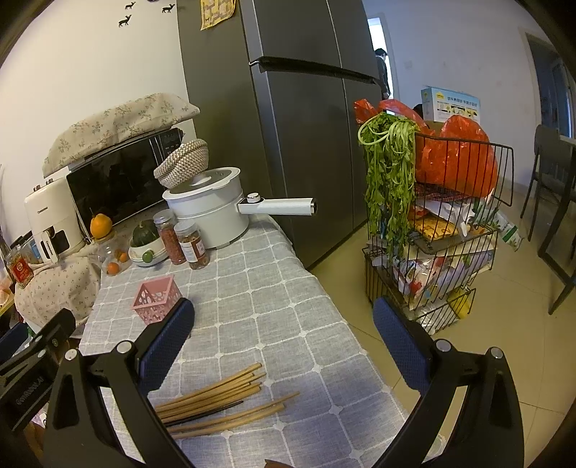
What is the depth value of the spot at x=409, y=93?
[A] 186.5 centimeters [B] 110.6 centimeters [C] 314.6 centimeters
A
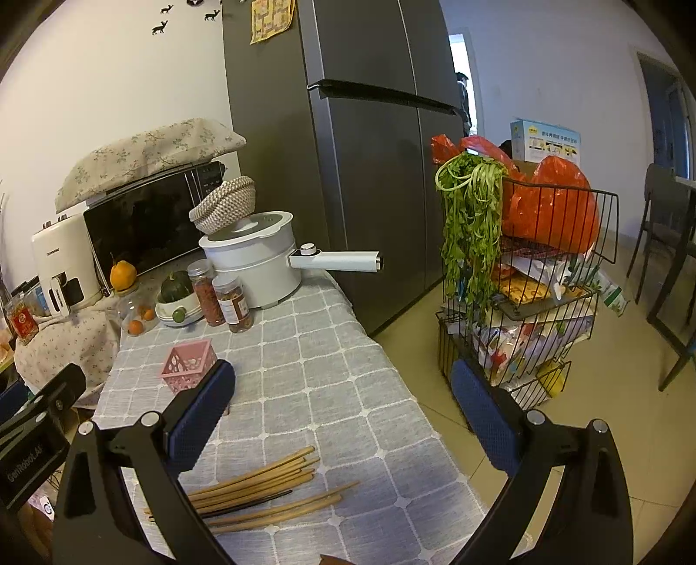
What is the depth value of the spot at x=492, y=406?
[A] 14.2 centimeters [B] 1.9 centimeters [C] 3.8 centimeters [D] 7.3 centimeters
D
